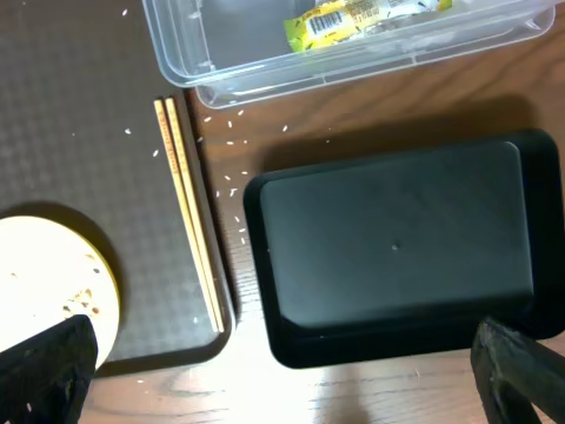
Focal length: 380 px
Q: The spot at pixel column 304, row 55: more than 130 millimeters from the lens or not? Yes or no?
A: yes
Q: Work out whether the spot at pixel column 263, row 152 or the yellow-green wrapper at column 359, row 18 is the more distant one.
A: spot at pixel column 263, row 152
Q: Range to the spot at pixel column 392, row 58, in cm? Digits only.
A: 34.8
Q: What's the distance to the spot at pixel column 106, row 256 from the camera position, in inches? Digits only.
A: 15.6
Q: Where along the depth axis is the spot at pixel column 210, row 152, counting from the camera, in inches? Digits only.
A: 14.9
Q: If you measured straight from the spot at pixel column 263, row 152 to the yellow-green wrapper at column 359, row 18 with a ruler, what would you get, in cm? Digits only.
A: 14.4
